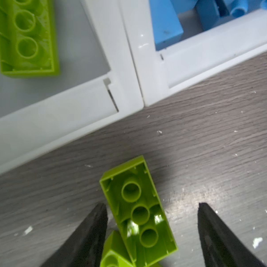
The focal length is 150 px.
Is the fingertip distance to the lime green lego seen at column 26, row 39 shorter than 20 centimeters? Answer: yep
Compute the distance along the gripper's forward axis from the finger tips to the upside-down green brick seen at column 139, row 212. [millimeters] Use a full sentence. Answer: Depth-wise, along the approach, the upside-down green brick seen at column 139, row 212 lies in front of the fingers by 8 millimeters.
